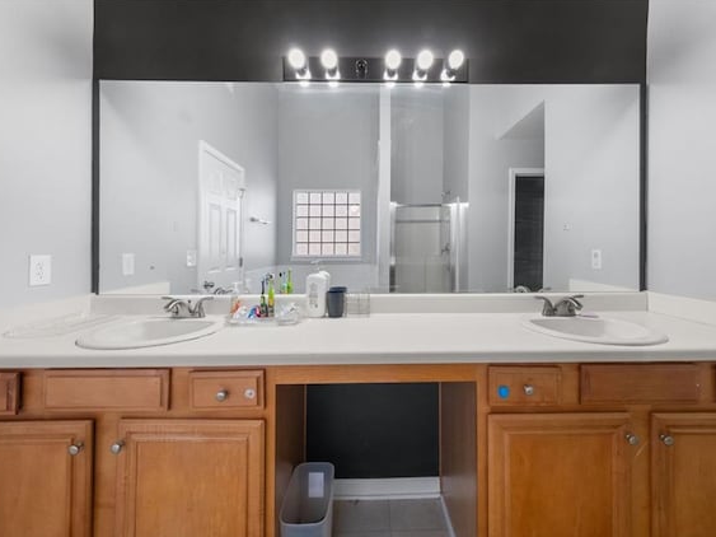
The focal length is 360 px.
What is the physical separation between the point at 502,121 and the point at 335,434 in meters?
1.74

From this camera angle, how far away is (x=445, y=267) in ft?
5.54

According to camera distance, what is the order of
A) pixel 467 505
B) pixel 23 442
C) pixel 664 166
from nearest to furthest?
pixel 23 442, pixel 467 505, pixel 664 166

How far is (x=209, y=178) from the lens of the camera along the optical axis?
174cm

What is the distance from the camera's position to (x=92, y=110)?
5.34ft

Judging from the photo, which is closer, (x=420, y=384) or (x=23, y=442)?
(x=23, y=442)

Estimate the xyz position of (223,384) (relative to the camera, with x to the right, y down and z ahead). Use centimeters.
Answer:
(-39, 34, 104)

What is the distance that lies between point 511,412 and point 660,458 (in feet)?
1.51

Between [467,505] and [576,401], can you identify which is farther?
[467,505]

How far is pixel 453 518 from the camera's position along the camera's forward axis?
4.87 feet

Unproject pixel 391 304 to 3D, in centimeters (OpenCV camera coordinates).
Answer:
(16, 17, 165)

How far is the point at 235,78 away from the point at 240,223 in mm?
665

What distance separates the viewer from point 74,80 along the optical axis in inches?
59.9

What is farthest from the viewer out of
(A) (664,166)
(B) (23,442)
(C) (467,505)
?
(A) (664,166)

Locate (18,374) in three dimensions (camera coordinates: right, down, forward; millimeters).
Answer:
(-947, 297, 1029)

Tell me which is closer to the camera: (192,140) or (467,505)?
(467,505)

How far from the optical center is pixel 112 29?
5.39 feet

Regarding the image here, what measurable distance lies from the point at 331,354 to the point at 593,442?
82 cm

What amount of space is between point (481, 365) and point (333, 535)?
1.10 meters

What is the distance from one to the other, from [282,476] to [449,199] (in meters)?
1.35

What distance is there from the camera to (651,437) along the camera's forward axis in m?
1.03

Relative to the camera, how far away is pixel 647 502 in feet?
3.39

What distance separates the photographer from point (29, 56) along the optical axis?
4.25 feet
